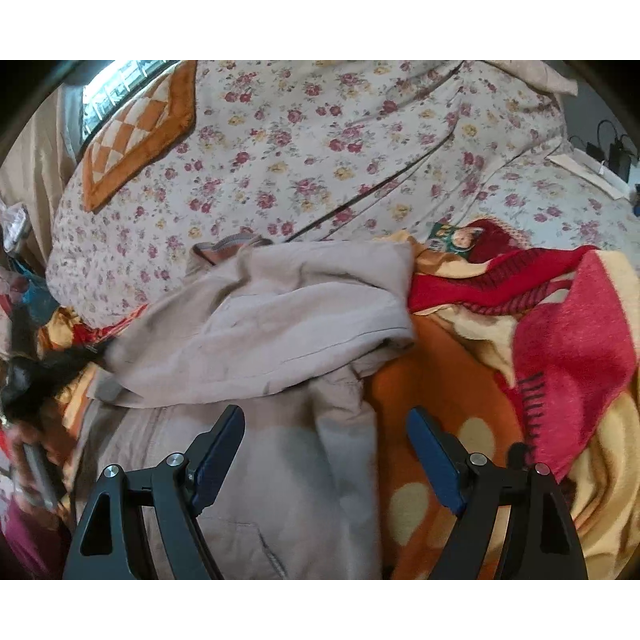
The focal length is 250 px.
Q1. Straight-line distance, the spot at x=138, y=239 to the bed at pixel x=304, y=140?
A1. 37.7 cm

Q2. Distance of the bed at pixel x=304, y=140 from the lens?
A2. 28.2 cm

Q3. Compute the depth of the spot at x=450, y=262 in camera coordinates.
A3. 23.2 cm

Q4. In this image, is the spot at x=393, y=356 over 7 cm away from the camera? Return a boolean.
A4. true

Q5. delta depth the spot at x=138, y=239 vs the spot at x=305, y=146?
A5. 8.6 cm

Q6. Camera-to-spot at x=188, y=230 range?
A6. 34.7 cm

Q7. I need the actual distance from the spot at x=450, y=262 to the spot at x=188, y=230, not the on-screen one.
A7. 40.1 cm

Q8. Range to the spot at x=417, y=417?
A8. 10.2 cm

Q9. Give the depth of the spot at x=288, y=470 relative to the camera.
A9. 14.3 cm

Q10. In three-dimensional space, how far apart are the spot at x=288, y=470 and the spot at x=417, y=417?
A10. 9.0 cm

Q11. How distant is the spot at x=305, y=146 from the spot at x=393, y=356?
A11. 33.5 cm

